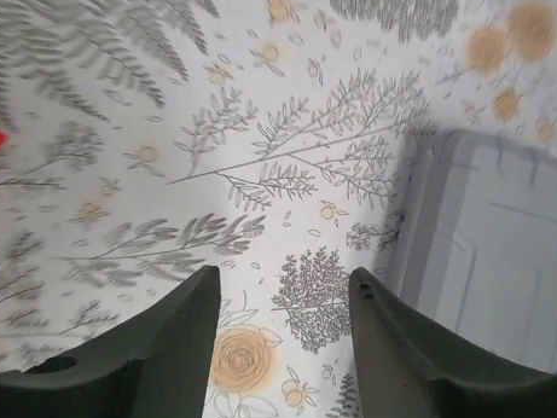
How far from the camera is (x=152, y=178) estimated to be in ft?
0.823

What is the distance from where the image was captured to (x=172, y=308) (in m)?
0.107

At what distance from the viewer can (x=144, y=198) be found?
0.250m

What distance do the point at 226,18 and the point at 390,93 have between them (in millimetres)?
106

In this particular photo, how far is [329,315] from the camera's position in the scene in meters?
0.283

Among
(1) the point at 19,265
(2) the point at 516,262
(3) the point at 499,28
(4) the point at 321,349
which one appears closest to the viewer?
(1) the point at 19,265

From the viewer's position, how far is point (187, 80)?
0.253 meters

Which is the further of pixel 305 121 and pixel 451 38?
pixel 451 38

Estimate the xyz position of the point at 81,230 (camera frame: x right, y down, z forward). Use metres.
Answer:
(-0.101, 0.011, 0.243)

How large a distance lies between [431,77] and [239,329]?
19.3 cm

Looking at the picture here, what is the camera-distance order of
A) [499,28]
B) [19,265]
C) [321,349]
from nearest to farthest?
[19,265]
[321,349]
[499,28]

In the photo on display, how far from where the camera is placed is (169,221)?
255mm

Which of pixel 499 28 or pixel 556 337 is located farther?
pixel 499 28

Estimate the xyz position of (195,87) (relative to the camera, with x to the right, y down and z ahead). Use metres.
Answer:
(-0.044, -0.065, 0.254)

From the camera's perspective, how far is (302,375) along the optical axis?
0.281 m

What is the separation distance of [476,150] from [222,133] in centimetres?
13.7

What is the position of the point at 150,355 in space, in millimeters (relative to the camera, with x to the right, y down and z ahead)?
(-22, 25, 80)

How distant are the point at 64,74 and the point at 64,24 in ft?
0.079

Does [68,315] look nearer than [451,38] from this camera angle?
Yes

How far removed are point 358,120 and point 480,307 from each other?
0.419 feet

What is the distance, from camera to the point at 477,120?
303 mm

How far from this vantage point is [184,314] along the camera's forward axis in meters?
0.102

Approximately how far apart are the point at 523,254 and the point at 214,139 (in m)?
0.185
